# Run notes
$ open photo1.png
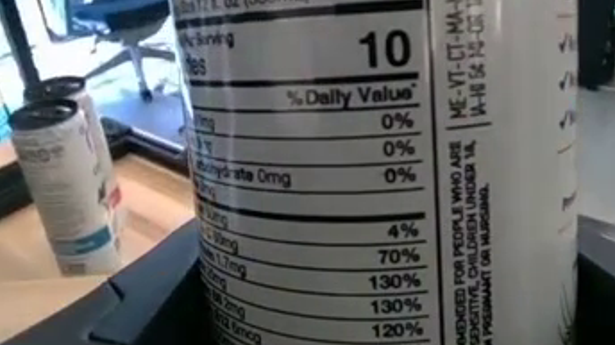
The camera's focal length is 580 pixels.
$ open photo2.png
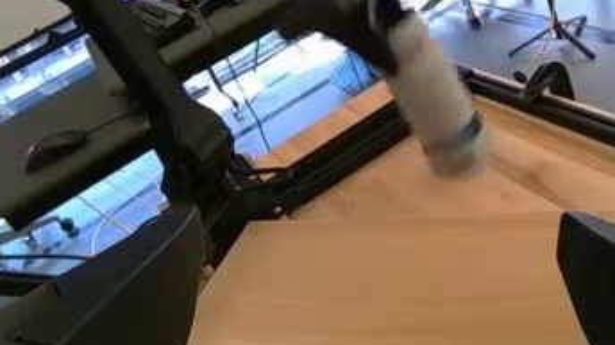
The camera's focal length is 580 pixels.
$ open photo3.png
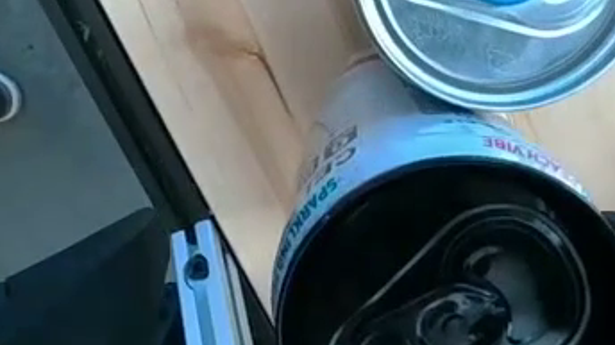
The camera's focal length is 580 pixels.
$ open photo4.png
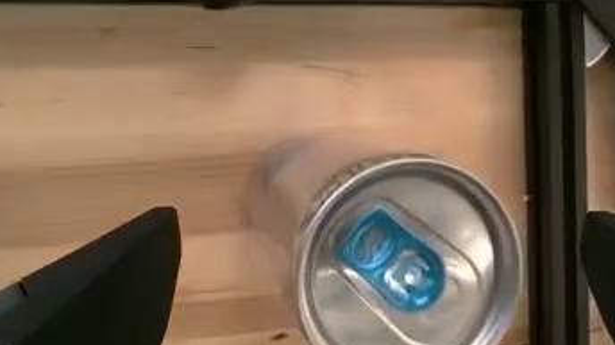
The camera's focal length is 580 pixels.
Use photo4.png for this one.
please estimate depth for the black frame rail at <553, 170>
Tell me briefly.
Looking through the camera, the black frame rail at <553, 170> is about 26.8 centimeters away.
